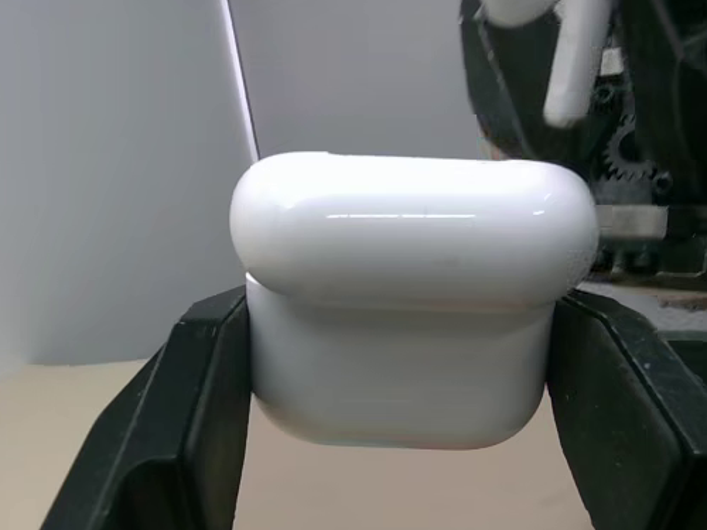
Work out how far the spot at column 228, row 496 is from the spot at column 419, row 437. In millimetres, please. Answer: ~31 mm.
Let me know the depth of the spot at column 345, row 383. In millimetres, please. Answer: ~86 mm.
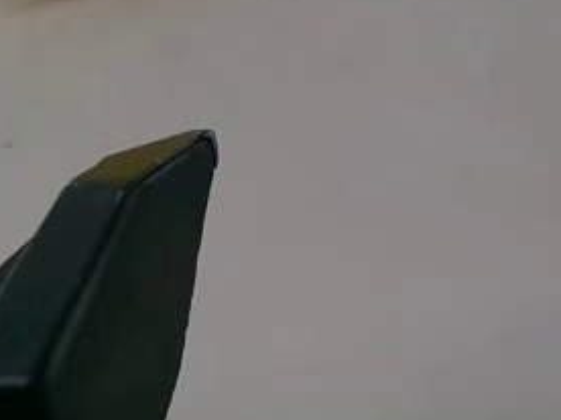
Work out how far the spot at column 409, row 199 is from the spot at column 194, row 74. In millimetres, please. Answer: ~83 mm.
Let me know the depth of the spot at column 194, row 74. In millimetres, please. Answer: ~256 mm.
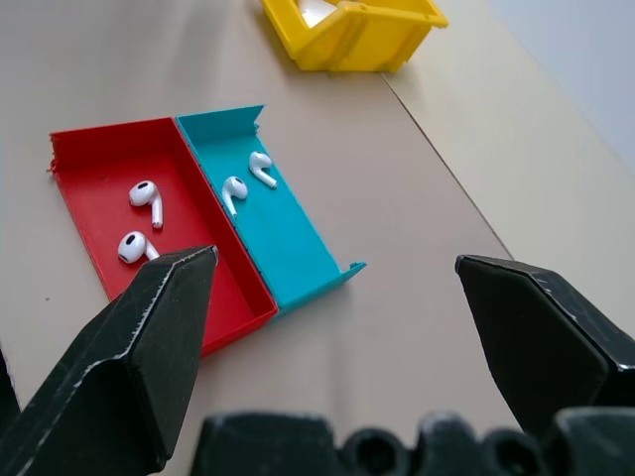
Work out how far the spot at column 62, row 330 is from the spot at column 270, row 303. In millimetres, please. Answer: ~110 mm.
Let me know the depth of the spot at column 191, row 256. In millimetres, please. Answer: ~83 mm.
